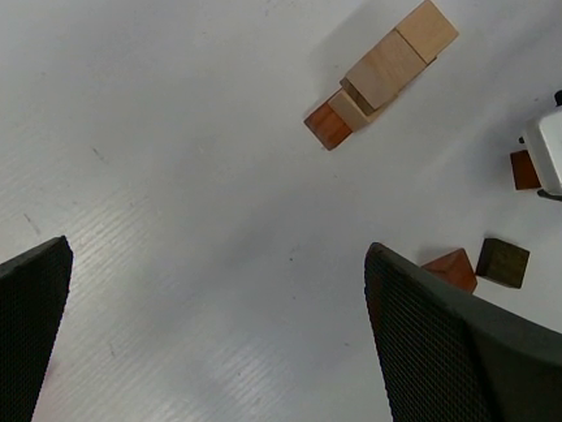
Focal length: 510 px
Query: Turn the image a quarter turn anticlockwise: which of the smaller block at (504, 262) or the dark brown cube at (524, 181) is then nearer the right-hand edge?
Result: The smaller block.
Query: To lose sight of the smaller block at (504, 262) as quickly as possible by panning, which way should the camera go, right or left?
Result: Left.
